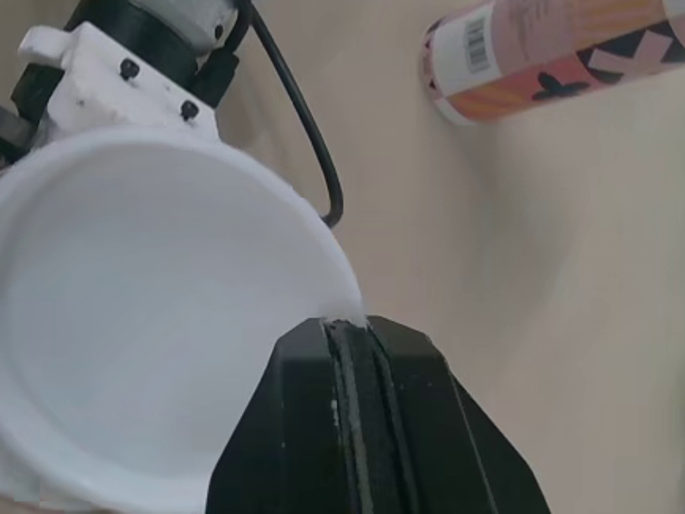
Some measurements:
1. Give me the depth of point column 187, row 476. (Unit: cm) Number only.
10.5
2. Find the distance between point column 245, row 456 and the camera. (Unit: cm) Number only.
6.3
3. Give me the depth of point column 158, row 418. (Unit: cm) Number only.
10.6
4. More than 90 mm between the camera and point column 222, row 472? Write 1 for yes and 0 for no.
0
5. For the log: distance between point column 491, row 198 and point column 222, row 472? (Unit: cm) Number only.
35.0
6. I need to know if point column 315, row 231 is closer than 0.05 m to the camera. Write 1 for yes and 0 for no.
0
